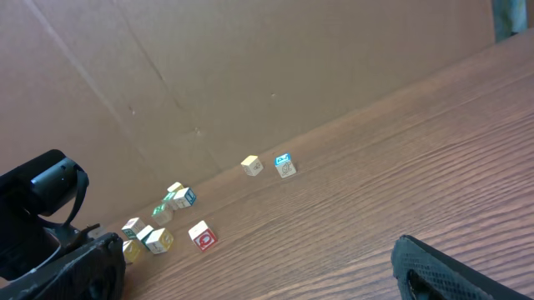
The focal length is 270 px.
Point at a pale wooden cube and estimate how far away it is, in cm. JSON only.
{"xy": [160, 240], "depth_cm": 46.8}
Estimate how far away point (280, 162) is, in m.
0.497
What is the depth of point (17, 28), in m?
0.523
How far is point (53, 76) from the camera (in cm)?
56.3
